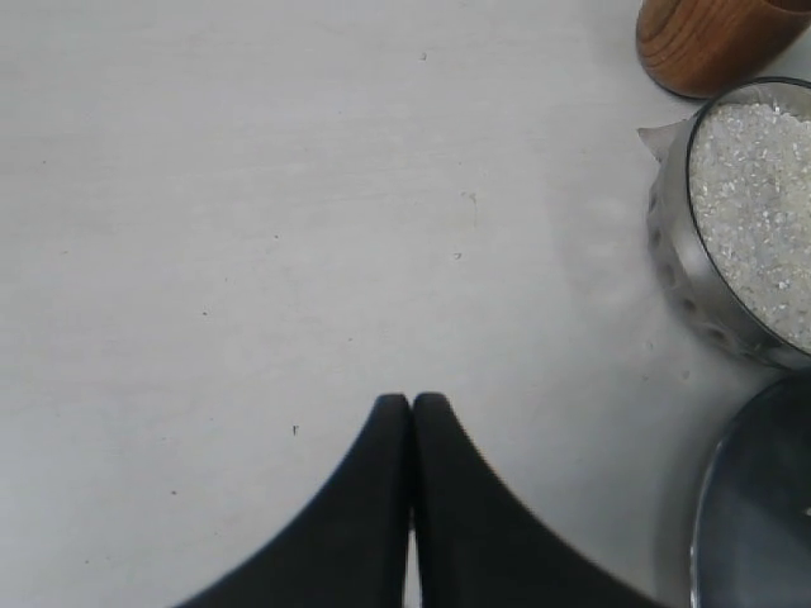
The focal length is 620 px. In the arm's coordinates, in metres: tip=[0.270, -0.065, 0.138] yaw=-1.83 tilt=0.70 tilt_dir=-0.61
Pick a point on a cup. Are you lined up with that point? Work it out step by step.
Cup: at (710, 44)
Spot straight below the gripper: (306, 454)
Gap right in the image ≈ 0.195 m
Gap up in the image ≈ 0.207 m
Image right, in the arm's axes = (cos(yaw), sin(yaw)) = (cos(-1.83), sin(-1.83)) = (-0.256, -0.967)
Image up, in the arm's axes = (-sin(yaw), cos(yaw)) = (0.967, -0.256)
Move = gap right × image right + gap up × image up = 0.195 × (-0.256, -0.967) + 0.207 × (0.967, -0.256) = (0.150, -0.242) m
Target = tip + move = (0.270, -0.065) + (0.150, -0.242) = (0.420, -0.307) m
Distance to move = √(0.150² + (-0.242)²) = 0.285 m
Lined up (within 0.02 m)? 0.285 ≥ 0.02, so no
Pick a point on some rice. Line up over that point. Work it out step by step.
Rice: at (760, 215)
Spot straight below the gripper: (306, 454)
Gap right in the image ≈ 0.195 m
Gap up in the image ≈ 0.106 m
Image right, in the arm's axes = (cos(yaw), sin(yaw)) = (cos(-1.83), sin(-1.83)) = (-0.256, -0.967)
Image up, in the arm's axes = (-sin(yaw), cos(yaw)) = (0.967, -0.256)
Move = gap right × image right + gap up × image up = 0.195 × (-0.256, -0.967) + 0.106 × (0.967, -0.256) = (0.053, -0.216) m
Target = tip + move = (0.270, -0.065) + (0.053, -0.216) = (0.323, -0.281) m
Distance to move = √(0.053² + (-0.216)²) = 0.222 m
Lined up before the move (within 0.02 m)? 0.222 ≥ 0.02, so no
